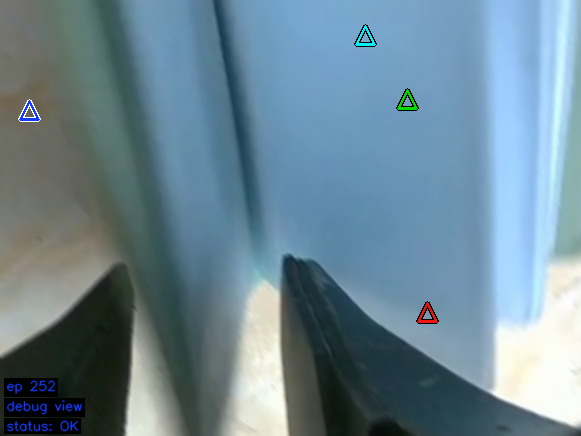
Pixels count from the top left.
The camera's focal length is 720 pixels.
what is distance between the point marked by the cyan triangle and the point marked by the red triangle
The direct distance between the point marked by the cyan triangle and the point marked by the red triangle works out to 0.061 m.
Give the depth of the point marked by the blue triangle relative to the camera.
Measured from the camera, the point marked by the blue triangle is 0.137 m away.
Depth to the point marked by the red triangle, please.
The camera sees the point marked by the red triangle at a depth of 0.156 m.
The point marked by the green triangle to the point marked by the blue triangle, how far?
The distance from the point marked by the green triangle to the point marked by the blue triangle is 0.073 m.
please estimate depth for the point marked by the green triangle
The depth at the point marked by the green triangle is 0.132 m.
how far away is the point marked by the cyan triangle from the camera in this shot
The camera is separated from the point marked by the cyan triangle by 0.128 m.
